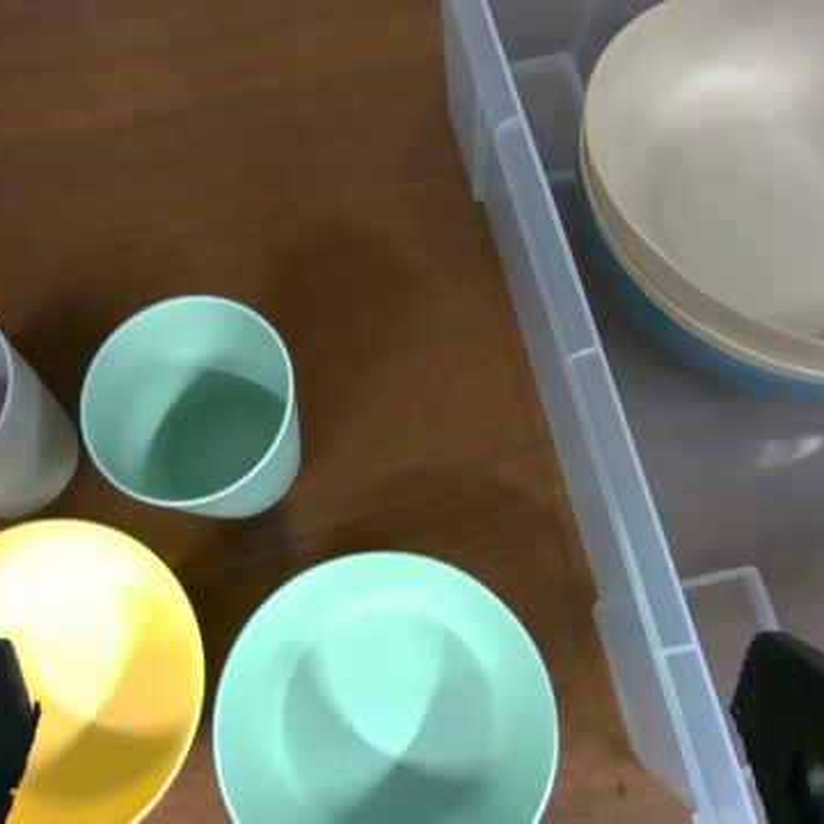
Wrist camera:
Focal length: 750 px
<question>In a vertically flipped version of this photo, is the container at (726, 479) on the left or right?</question>
<answer>right</answer>
<question>Which side edge of the image, left or right, would the container at (726, 479) reach first if pushed sideways along the shortest route out?</question>
<answer>right</answer>
